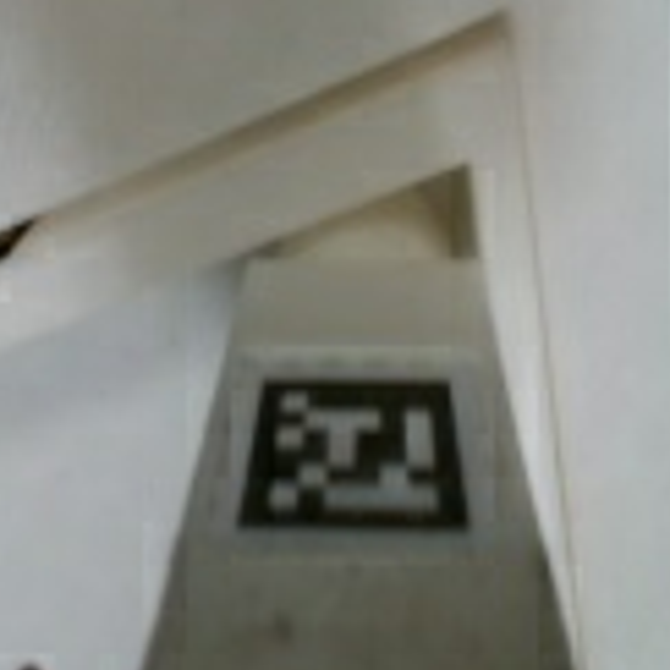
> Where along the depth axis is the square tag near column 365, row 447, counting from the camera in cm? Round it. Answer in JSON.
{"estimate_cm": 8}
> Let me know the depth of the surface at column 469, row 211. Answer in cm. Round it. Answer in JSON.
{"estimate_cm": 11}
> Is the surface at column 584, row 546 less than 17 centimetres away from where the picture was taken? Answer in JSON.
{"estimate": true}
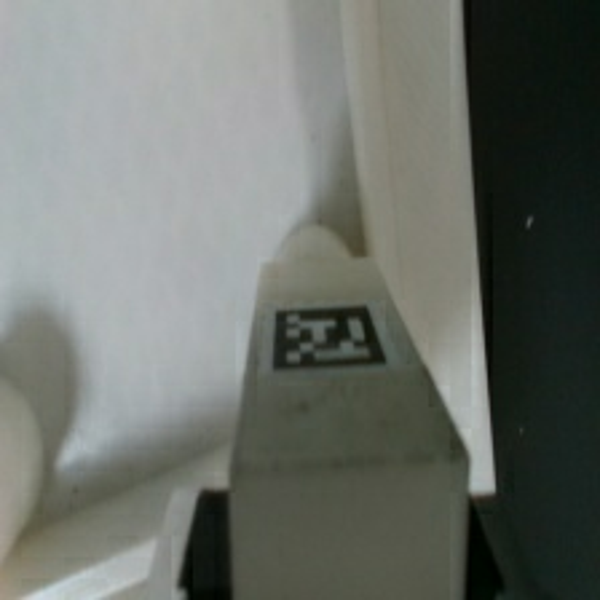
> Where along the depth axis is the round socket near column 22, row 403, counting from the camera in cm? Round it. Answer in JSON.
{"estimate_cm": 14}
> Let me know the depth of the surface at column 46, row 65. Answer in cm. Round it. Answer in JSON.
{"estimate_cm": 13}
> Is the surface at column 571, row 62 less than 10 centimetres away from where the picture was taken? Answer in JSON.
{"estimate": false}
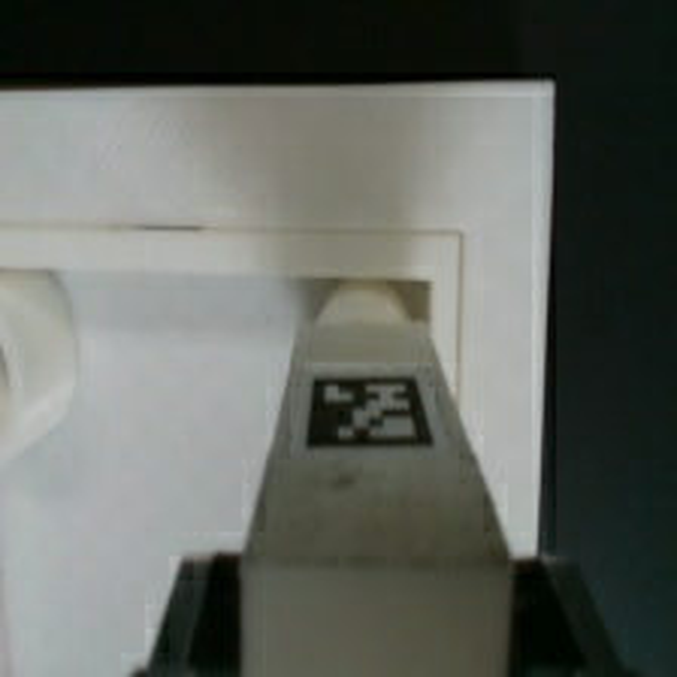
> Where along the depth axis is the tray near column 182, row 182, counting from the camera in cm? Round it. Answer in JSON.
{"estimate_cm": 12}
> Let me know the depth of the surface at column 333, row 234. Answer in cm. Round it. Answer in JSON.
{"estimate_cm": 12}
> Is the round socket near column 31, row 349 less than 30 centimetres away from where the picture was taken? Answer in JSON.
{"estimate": true}
